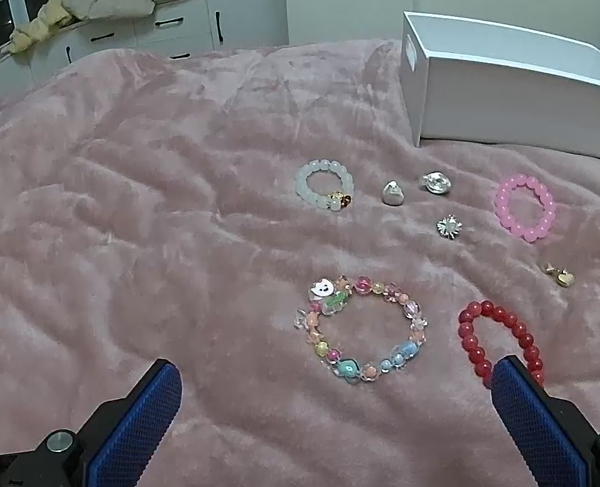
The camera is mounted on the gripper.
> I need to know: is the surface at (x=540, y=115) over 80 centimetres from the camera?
No
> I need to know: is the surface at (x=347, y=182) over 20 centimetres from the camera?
Yes
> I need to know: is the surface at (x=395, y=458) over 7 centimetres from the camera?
Yes
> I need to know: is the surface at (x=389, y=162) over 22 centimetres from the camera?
Yes
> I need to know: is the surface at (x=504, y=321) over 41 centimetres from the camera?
No
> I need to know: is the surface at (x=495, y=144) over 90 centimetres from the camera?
No
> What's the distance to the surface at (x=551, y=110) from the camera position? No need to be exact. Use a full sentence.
The surface at (x=551, y=110) lies at roughly 32 centimetres from the camera.
